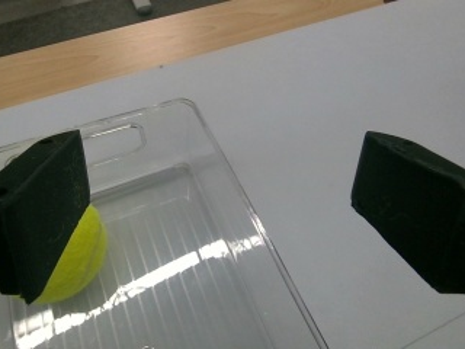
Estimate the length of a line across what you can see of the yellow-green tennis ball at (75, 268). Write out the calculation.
True size ≈ 5.1 cm
Edges: (59, 300), (101, 222)
Apparent size = sqrt((101 - 59)^2 + (300 - 222)^2) = 89 px
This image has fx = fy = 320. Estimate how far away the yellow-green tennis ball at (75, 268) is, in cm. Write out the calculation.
Distance = focal length * true size / apparent size = 320 * 5.1 / 89 = 18.3 cm
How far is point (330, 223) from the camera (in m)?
0.242
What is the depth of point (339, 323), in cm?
20.8
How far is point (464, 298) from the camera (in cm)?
21.9
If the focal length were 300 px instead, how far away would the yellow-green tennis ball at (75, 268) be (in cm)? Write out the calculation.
Distance = focal length * true size / apparent size = 300 * 5.1 / 89 = 17.2 cm
